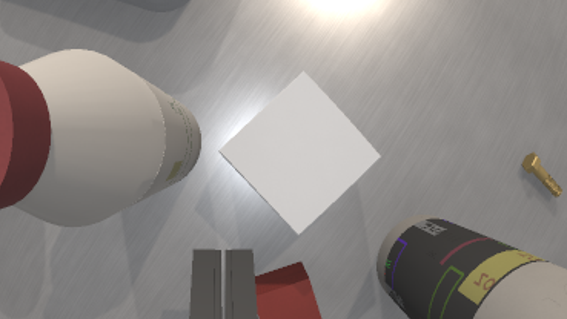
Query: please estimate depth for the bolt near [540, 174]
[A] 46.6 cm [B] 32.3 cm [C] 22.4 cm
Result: C
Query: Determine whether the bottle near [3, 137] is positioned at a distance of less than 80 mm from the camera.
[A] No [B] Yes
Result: B
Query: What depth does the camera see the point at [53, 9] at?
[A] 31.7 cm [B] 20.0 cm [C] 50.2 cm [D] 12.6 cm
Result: B
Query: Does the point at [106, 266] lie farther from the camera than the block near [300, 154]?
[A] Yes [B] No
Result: A
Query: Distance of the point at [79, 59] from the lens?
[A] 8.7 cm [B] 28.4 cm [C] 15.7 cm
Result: A
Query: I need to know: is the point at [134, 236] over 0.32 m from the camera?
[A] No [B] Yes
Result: A
